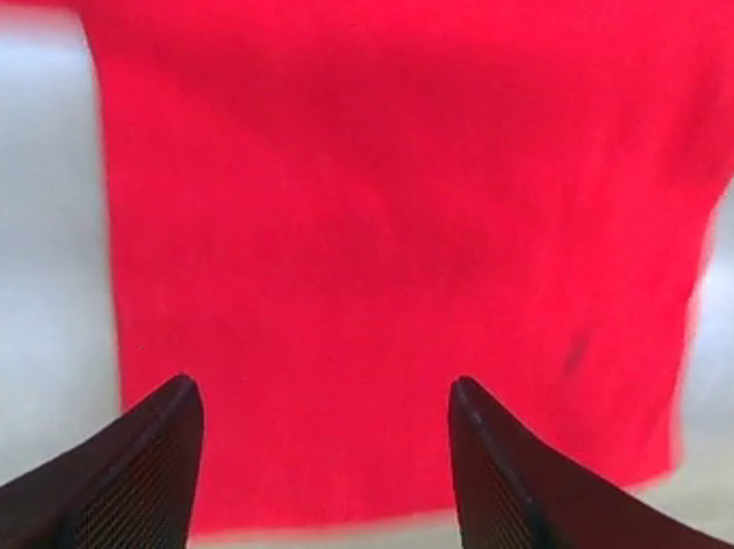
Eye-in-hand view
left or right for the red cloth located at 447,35 right
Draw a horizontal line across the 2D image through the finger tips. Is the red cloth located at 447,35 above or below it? The red cloth located at 447,35 appears above the finger tips in the 2D image.
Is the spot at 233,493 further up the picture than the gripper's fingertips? No.
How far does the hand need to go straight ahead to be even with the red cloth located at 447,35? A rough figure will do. 10 cm from the fingertips.
